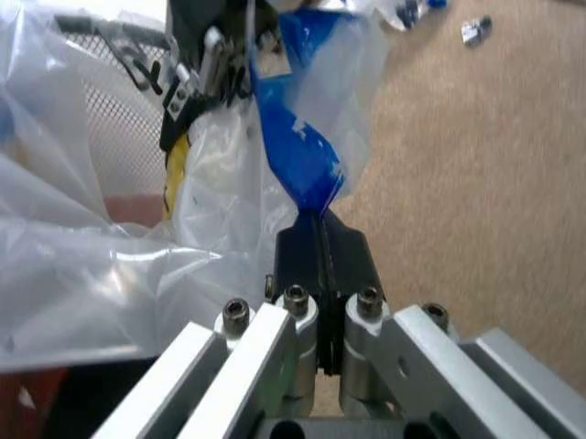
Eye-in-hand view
| pixel (582,237) depth (from camera) | 34 centimetres. |
| point-to-point distance pixel (322,151)–the bag seen at (307,174) | 1 centimetre. |
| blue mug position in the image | Blue mug not found. |
| pixel (532,265) or pixel (174,171) nearer camera | Pixel (174,171). |
